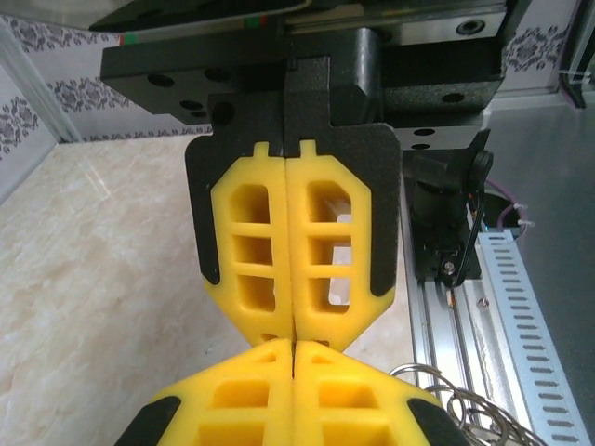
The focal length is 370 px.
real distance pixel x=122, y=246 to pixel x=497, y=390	19.7 inches
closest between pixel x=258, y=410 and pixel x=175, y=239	Pixel x=258, y=410
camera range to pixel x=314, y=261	3.6 inches
